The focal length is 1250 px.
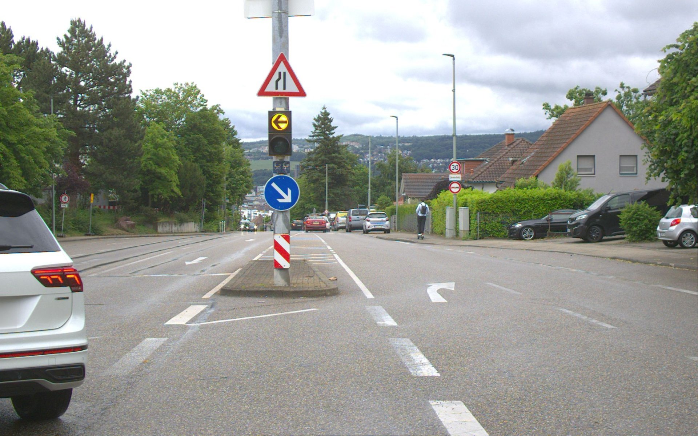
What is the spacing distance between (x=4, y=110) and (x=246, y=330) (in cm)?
5443

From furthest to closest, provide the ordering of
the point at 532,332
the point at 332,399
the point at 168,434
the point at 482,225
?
the point at 482,225, the point at 532,332, the point at 332,399, the point at 168,434

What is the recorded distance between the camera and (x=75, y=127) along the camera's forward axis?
242 ft

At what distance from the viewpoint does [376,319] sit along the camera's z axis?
16.1 m

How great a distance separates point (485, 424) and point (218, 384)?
265 centimetres

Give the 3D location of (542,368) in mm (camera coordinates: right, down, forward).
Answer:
(1816, 1427, 11560)

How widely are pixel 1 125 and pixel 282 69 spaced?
5072cm

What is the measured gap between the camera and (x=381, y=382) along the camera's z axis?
10351 mm

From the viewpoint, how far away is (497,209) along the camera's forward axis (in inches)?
2236

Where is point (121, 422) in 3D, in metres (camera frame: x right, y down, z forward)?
(-1.52, 1.40, 8.43)

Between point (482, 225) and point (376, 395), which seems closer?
point (376, 395)

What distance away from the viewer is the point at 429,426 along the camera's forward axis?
27.6 feet

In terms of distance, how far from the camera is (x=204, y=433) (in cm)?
808

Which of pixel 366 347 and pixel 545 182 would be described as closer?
pixel 366 347

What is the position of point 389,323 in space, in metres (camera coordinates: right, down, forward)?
(0.53, 1.35, 15.41)

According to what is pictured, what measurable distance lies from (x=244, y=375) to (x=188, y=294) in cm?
970

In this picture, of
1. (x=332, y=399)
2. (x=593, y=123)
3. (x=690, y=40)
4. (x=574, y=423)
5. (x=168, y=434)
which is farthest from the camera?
(x=593, y=123)

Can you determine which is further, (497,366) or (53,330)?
(497,366)

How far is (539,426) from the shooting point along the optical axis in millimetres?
8425

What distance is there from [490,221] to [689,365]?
1774 inches

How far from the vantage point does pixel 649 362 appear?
12.1 metres

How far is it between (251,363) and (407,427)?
355 cm

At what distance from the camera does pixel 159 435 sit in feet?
26.3
